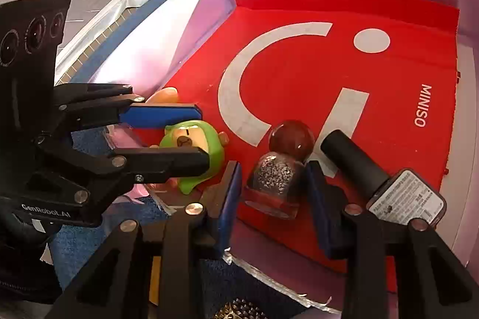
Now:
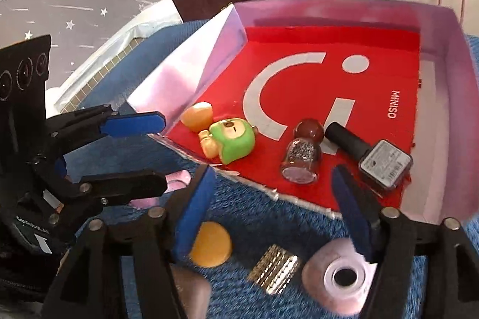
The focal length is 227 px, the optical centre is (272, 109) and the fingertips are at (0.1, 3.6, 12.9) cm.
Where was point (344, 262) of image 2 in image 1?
out of view
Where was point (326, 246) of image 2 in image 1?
out of view
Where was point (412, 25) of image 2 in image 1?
out of view
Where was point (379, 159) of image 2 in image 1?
[398, 203]
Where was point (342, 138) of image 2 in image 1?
[347, 157]
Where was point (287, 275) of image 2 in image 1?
out of view
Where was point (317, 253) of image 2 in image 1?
out of view
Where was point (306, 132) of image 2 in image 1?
[287, 143]
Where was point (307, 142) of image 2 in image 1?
[283, 161]
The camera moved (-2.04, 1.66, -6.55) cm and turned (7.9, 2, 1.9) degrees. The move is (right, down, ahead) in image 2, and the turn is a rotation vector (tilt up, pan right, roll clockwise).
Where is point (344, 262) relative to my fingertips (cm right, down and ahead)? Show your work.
Same point in image 1: out of view, so can't triangulate
Depth ≈ 10.6 cm
Right of the camera ≈ 4.2 cm
Down from the camera ≈ 9.0 cm
From the fingertips = (right, down, depth) - fingertips = (4.2, 9.0, 10.6) - (0.1, 3.6, 12.9) = (4.1, 5.4, -2.3) cm
Between the fingers? no
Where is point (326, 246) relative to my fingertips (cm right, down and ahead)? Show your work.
Same point in image 1: out of view, so can't triangulate
Depth ≈ 12.1 cm
Right of the camera ≈ 3.4 cm
Down from the camera ≈ 8.6 cm
From the fingertips = (right, down, depth) - fingertips = (3.4, 8.6, 12.1) - (0.1, 3.6, 12.9) = (3.3, 5.0, -0.8) cm
Between the fingers? no
